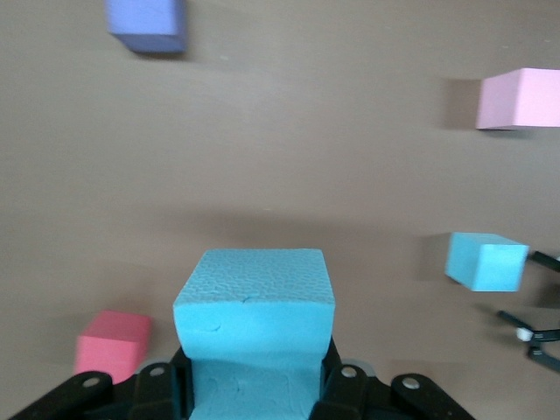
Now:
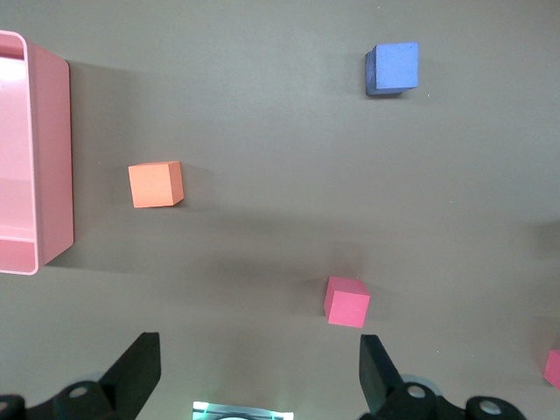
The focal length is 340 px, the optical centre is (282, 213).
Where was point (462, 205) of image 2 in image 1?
[284, 215]
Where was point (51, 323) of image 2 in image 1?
out of view
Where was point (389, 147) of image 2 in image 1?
[175, 132]
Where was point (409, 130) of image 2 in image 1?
[202, 109]
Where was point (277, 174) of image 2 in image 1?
[11, 165]
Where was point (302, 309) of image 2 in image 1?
[71, 355]
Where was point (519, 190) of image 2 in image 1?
[359, 197]
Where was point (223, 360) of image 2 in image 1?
out of view
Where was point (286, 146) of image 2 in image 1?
[20, 124]
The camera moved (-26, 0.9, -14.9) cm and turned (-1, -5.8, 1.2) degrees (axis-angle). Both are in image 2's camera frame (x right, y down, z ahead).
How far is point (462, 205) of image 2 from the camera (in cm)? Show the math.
Same point in image 1: (284, 215)
Lens distortion: small
Without the rotation = (284, 215) rotated by (1, 5.8, -1.2) degrees = (319, 209)
Disparity in x = 319 - 462 = -143 px
Pixels from centre = 319 - 282 = 37 px
Depth = (focal length * move right - pixels from centre * move ahead) / disparity = (340 * (-26) - 37 * (-14.9)) / (-143) = (-8840 - (-551.3)) / (-143) = -8288.7 / (-143) = 58.0 cm
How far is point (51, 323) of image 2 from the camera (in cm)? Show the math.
Same point in image 1: out of view, so can't triangulate
Depth by eye ≈ 61.7 cm
